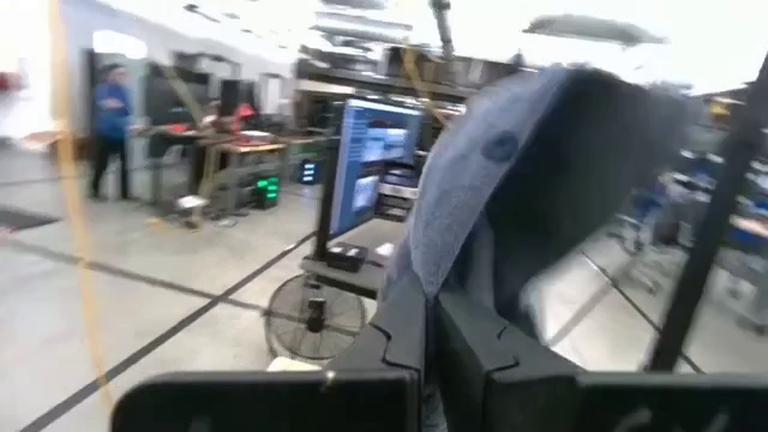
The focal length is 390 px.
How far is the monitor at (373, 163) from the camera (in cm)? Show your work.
Actual span ~ 41.3 cm
Edge pixels: (364, 220), (384, 103)
Span in pixels = sqrt((384 - 364)**2 + (220 - 103)**2) = 119 px
Depth = focal length * actual span / span in pixels = 390 * 41.3 / 119 = 135.4 cm
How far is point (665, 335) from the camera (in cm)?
64.8
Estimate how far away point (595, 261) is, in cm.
520.3
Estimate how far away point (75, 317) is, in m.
2.384
